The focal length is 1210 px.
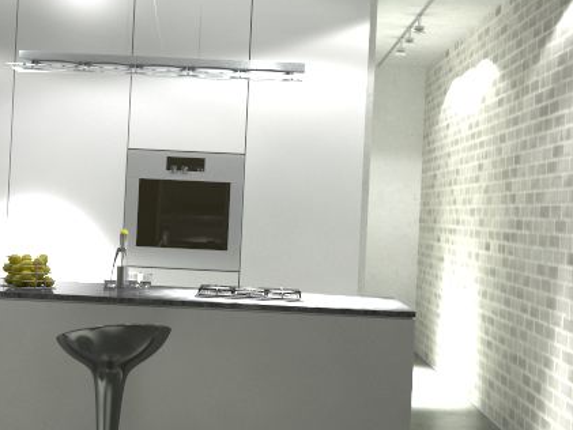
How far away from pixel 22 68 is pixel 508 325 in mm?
3860

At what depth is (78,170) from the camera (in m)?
7.14

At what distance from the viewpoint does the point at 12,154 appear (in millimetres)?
7130

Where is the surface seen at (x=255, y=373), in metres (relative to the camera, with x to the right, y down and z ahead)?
(-0.14, 0.69, 5.27)

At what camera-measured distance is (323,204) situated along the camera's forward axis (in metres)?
7.17

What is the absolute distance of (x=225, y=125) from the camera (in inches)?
282

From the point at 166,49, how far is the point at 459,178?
4011 mm

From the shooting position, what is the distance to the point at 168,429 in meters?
5.26

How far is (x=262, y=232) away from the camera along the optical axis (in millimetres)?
7162

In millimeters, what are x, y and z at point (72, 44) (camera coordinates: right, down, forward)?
(-1275, -1019, 7136)

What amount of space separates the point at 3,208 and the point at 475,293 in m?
3.95

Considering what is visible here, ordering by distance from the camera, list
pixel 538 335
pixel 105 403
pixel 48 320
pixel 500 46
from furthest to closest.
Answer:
pixel 500 46 → pixel 538 335 → pixel 48 320 → pixel 105 403

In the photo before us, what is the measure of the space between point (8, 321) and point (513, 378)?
3.85 meters

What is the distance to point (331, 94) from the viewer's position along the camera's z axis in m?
7.17

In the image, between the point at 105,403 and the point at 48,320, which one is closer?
the point at 105,403

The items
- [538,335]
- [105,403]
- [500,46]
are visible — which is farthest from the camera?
[500,46]

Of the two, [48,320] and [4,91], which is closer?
[48,320]

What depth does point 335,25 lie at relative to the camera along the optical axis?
7.17 m

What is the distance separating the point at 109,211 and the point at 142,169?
0.32 m

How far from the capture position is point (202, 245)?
7.15 m

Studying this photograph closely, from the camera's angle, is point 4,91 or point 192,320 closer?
point 192,320

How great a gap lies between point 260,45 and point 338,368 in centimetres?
255

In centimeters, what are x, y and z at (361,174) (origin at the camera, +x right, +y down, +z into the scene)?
(44, -24, 718)
